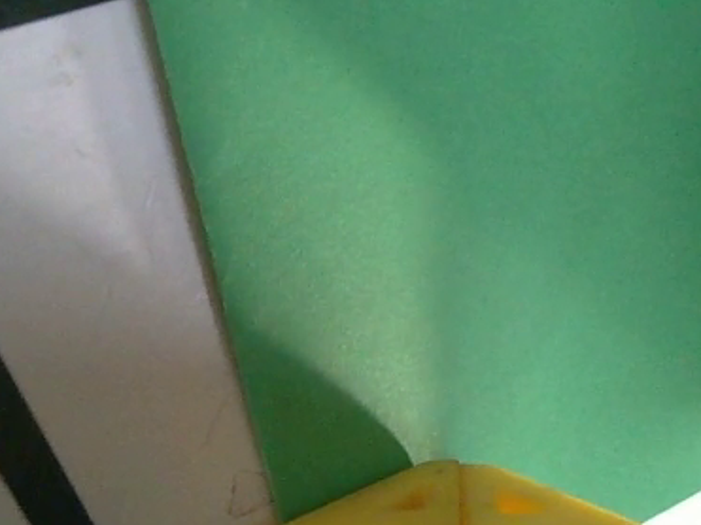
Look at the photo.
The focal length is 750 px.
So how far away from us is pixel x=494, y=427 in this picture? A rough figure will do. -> 4 in
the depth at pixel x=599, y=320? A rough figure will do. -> 4 in
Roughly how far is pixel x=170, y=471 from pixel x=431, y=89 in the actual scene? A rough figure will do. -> 2 in
